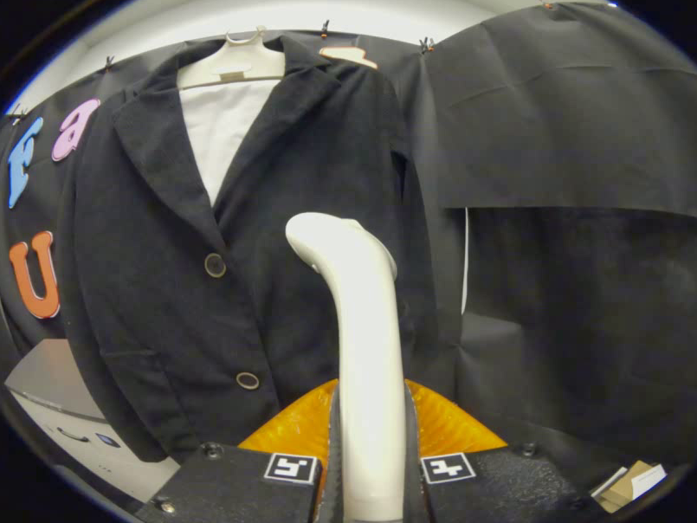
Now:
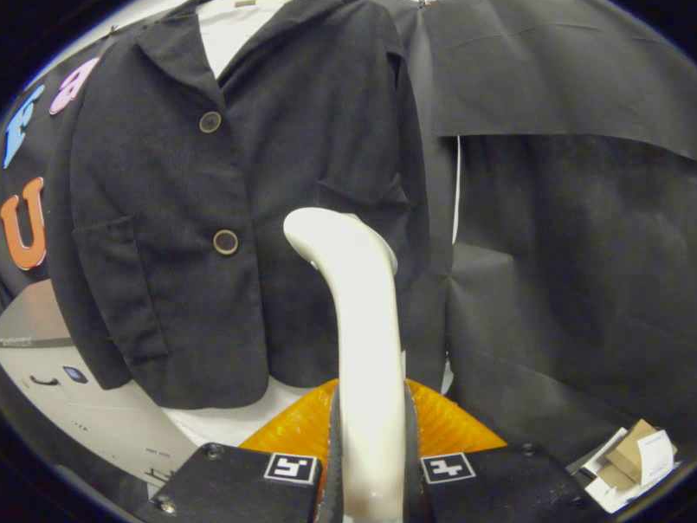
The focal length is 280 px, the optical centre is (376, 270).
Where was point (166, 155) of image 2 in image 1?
[176, 296]
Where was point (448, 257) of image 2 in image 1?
[457, 328]
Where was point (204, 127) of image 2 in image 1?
[208, 270]
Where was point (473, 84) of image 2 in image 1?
[478, 149]
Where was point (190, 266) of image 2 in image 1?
[219, 395]
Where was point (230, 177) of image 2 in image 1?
[244, 323]
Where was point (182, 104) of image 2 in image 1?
[179, 238]
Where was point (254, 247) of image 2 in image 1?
[274, 381]
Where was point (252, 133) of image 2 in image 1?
[258, 278]
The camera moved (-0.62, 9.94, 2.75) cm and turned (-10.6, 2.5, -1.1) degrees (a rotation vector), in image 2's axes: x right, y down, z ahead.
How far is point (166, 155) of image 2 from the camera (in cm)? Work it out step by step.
Same point in image 1: (176, 296)
Lens distortion: too large to triangulate
Depth by eye ≈ 16.5 cm
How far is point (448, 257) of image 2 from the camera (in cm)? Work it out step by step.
Same point in image 1: (457, 328)
Lens distortion: too large to triangulate
Depth by eye ≈ 92.0 cm
